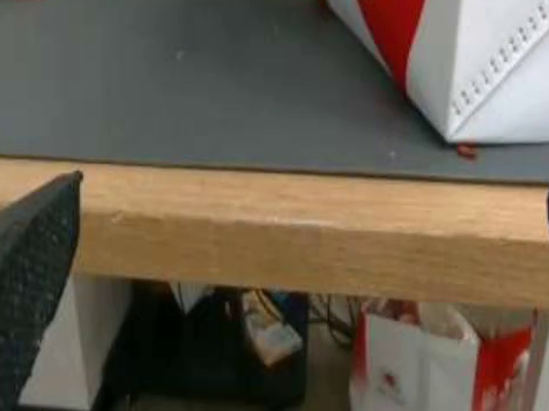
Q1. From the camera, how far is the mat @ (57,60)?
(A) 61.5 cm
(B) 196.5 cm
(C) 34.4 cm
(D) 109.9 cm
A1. C

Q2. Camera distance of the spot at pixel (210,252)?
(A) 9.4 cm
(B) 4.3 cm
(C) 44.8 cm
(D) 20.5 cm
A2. D

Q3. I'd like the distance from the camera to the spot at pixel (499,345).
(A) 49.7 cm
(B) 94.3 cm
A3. B

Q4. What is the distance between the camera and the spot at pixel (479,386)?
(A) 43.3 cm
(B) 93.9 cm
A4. B

